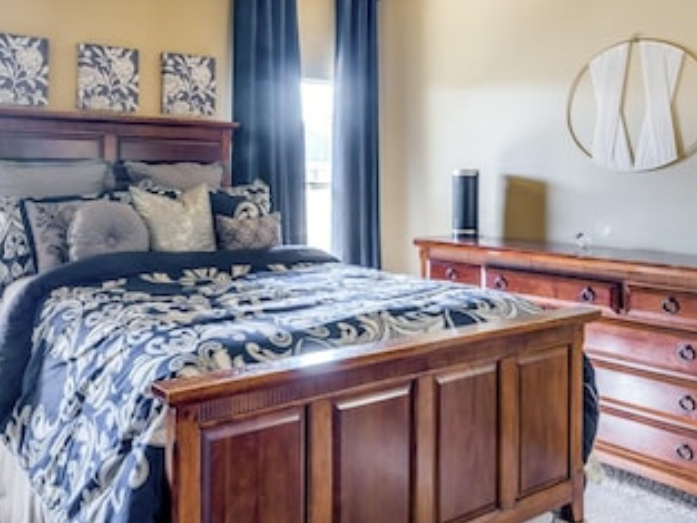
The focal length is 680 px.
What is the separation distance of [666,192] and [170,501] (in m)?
3.04

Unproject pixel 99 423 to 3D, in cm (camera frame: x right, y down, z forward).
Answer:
(-64, 42, 168)

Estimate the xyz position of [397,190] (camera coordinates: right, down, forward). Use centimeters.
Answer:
(31, -51, 495)

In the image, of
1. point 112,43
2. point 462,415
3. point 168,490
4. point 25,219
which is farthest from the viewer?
point 112,43

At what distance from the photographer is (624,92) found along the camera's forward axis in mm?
3774

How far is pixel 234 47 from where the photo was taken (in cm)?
401

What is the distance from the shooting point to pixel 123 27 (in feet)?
11.6

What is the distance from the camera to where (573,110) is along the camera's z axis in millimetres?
3989

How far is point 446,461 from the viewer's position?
2073 mm

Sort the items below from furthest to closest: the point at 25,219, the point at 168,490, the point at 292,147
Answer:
the point at 292,147 > the point at 25,219 > the point at 168,490

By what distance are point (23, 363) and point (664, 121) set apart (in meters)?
3.16

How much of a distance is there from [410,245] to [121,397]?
346 centimetres

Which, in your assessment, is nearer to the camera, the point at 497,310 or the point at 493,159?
the point at 497,310

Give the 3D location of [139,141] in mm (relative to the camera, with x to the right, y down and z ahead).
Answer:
(-1141, -654, 3528)

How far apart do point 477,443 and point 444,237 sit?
245 centimetres

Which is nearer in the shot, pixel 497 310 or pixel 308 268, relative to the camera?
pixel 497 310

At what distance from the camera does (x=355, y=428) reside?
72.3 inches

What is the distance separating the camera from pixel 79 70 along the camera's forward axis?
132 inches

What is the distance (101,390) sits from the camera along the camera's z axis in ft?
5.68

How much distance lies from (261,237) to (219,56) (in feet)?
4.48

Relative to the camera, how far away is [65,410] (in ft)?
6.10

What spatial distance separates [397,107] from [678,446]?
8.74 ft

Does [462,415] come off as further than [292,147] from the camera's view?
No
